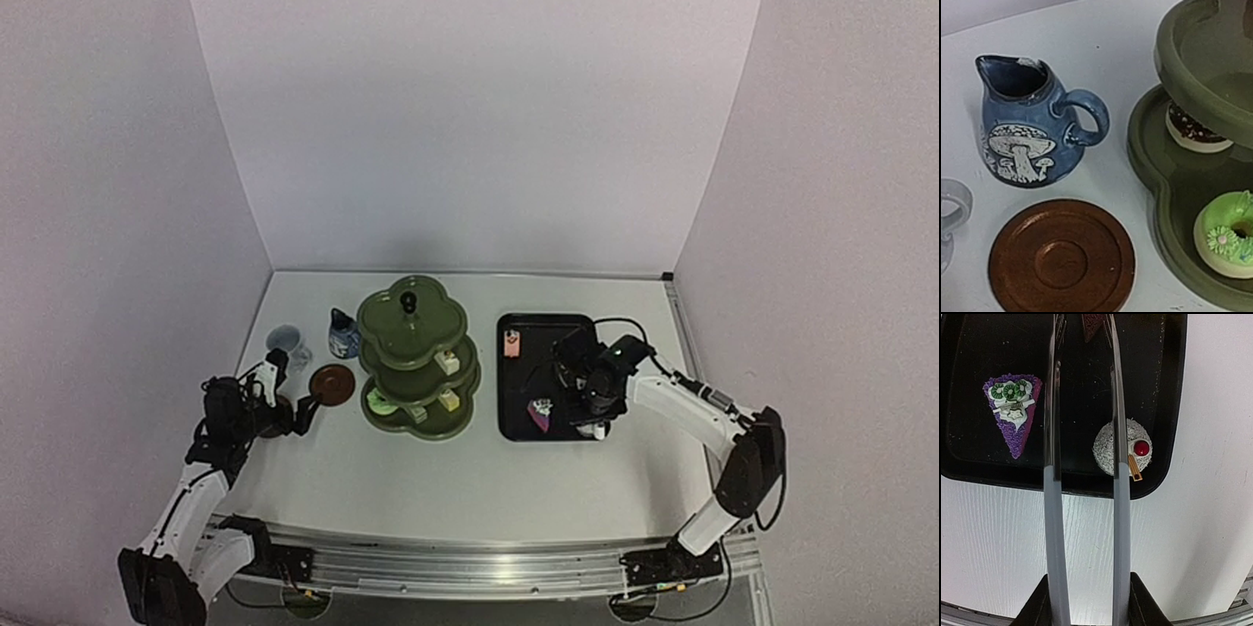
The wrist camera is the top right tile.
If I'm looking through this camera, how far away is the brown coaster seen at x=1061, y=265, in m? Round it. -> 0.29 meters, roughly.
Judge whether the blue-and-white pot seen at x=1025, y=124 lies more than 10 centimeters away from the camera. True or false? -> True
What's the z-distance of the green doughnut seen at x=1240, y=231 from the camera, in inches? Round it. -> Close to 11 inches.
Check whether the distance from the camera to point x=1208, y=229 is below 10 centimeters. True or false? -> False
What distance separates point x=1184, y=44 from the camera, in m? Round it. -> It's 0.23 meters away.
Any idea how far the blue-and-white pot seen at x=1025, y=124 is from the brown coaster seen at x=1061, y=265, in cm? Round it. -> Best guess: 11 centimeters.
